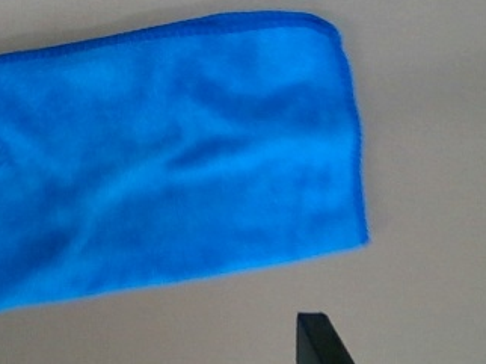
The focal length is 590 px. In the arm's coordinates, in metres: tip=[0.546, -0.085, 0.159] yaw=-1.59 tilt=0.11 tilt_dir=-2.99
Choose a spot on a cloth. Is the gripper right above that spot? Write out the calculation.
Cloth: at (178, 151)
Where the gripper would land: (135, 156)
Gap right in the picture: about 0.023 m
Gap up in the picture: about 0.002 m
Picture right, in the arm's axes = (cos(yaw), sin(yaw)) = (cos(-1.59), sin(-1.59)) = (-0.019, -1.000)
Picture up, in the arm's axes = (-sin(yaw), cos(yaw)) = (1.000, -0.019)
Move = gap right * picture right + gap up * picture up = 0.023 * (-0.019, -1.000) + 0.002 * (1.000, -0.019) = (0.002, -0.023) m
New position = tip + move = (0.546, -0.085) + (0.002, -0.023) = (0.548, -0.108) m
Distance to move = sqrt(0.002^2 + (-0.023)^2) = 0.023 m
Lined up (within 0.02 m)? 0.023 >= 0.02, so no
